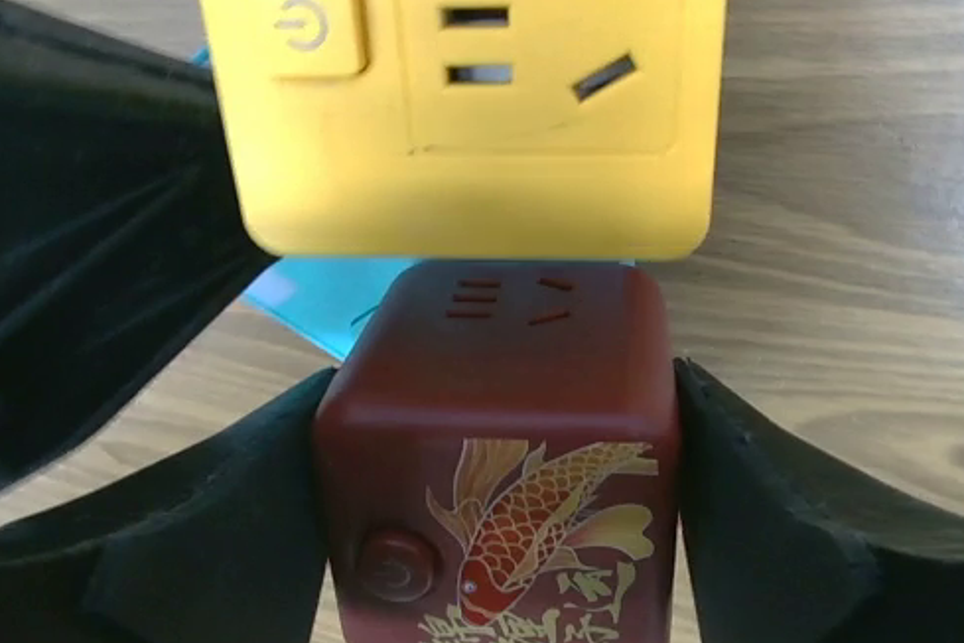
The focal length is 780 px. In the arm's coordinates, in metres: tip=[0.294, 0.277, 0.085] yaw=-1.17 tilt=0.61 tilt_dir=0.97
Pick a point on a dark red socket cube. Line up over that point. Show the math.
Dark red socket cube: at (493, 486)
Where the gripper would land: (508, 384)
Gap right in the image ~ 0.013 m
Gap up in the image ~ 0.006 m (measured in the arm's xy plane; from this camera angle, the point appears below the landing spot)
Image right, in the arm's axes = (cos(yaw), sin(yaw)) = (cos(-1.17), sin(-1.17)) = (0.390, -0.921)
Image up, in the arm's axes = (-sin(yaw), cos(yaw)) = (0.921, 0.390)
Move = gap right * image right + gap up * image up = 0.013 * (0.390, -0.921) + 0.006 * (0.921, 0.390) = (0.011, -0.010) m
New position = tip + move = (0.294, 0.277) + (0.011, -0.010) = (0.305, 0.267) m
Length of the move = sqrt(0.011**2 + (-0.010)**2) = 0.015 m
Lined up already (within 0.02 m)? 0.015 < 0.02, so yes
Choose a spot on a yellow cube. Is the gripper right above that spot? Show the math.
Yellow cube: at (464, 22)
Where the gripper would land: (508, 384)
Gap right in the image ~ 0.012 m (measured in the arm's xy plane; from this camera angle, the point appears left of the landing spot)
Gap up in the image ~ 0.068 m
Image right, in the arm's axes = (cos(yaw), sin(yaw)) = (cos(-1.17), sin(-1.17)) = (0.390, -0.921)
Image up, in the arm's axes = (-sin(yaw), cos(yaw)) = (0.921, 0.390)
Move = gap right * image right + gap up * image up = 0.012 * (0.390, -0.921) + 0.068 * (0.921, 0.390) = (0.067, 0.015) m
New position = tip + move = (0.294, 0.277) + (0.067, 0.015) = (0.361, 0.292) m
Length of the move = sqrt(0.067**2 + 0.015**2) = 0.069 m
Lined up (within 0.02 m)? 0.069 >= 0.02, so no
